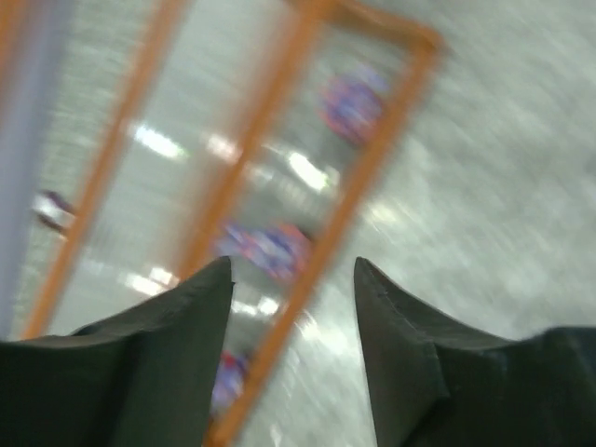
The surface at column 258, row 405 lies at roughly 41cm from the camera.
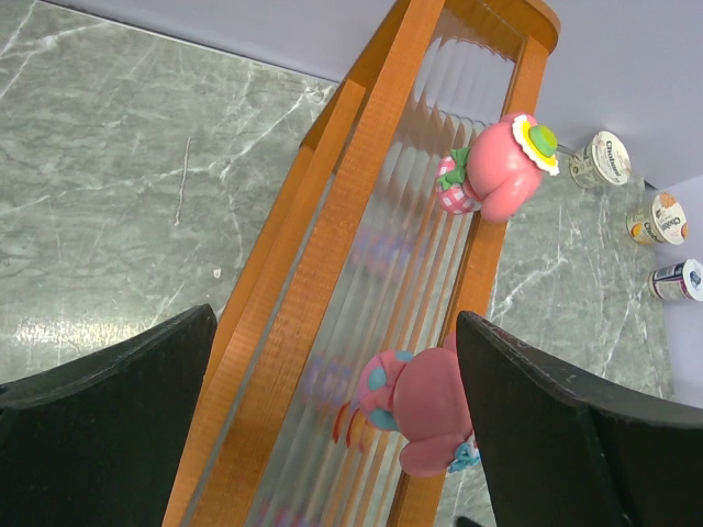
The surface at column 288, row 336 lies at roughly 19cm from the camera.
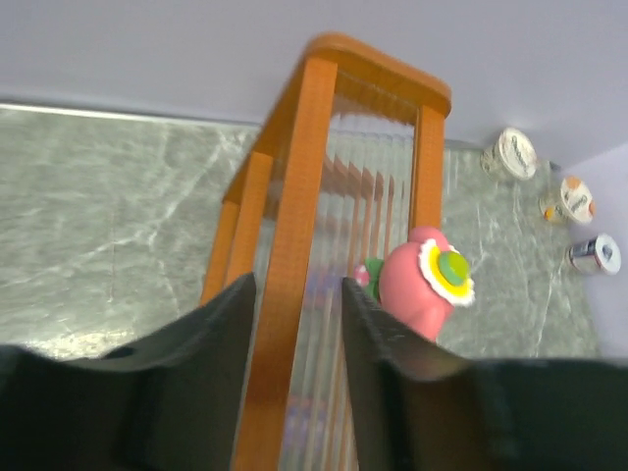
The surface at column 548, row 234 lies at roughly 75cm from the camera.
